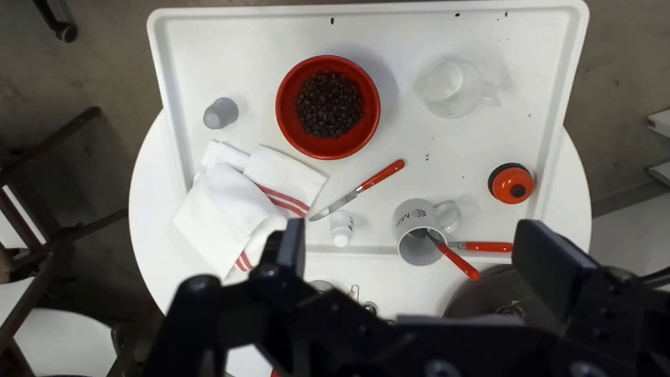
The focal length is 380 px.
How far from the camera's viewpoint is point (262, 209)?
2.174ft

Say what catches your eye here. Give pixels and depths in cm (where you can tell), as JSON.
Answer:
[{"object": "orange timer", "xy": [512, 184], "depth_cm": 64.7}, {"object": "tray", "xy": [246, 10]}, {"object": "white bottle", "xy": [342, 229], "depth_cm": 73.1}, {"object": "grey cup", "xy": [221, 113], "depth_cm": 61.3}, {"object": "towel", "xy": [225, 203], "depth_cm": 66.7}, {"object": "clear jug", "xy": [453, 88]}]

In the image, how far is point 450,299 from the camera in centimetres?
80.5

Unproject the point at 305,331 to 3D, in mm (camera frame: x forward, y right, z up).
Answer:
(93, -7, -34)

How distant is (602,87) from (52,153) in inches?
81.32

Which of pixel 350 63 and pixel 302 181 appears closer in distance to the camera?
pixel 350 63

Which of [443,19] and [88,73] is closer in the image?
[443,19]

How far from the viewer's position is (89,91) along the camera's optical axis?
145.2 cm

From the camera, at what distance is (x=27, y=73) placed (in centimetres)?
144.6

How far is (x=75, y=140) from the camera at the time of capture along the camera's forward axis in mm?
1544

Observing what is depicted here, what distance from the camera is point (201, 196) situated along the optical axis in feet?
2.254

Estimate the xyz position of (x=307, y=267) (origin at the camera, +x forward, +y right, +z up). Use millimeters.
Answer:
(798, -56, -163)

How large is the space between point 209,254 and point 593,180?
1359 mm

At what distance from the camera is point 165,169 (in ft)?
2.417

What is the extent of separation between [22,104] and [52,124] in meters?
0.127

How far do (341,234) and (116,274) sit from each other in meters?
1.524

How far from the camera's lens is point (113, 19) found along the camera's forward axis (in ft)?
4.374

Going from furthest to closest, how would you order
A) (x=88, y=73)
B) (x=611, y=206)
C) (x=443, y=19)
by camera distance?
(x=88, y=73) > (x=611, y=206) > (x=443, y=19)
